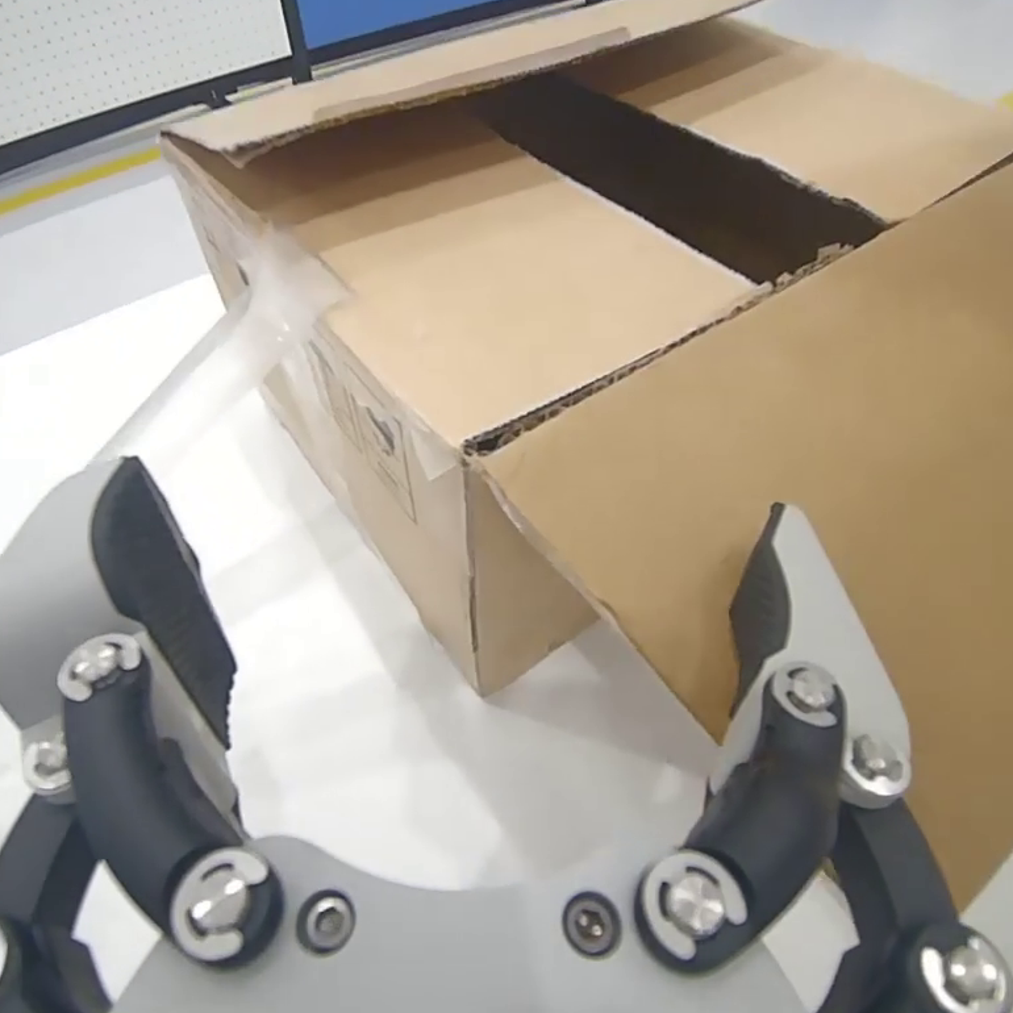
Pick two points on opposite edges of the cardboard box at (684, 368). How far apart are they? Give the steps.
Physical size ≈ 33.6 cm
Opposite edges: (495, 689), (864, 63)
Apparent size = sqrt((864 - 495)^2 + (689 - 63)^2) = 727 px
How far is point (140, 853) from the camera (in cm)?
6.5
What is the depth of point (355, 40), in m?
2.262
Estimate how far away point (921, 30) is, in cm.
254.3
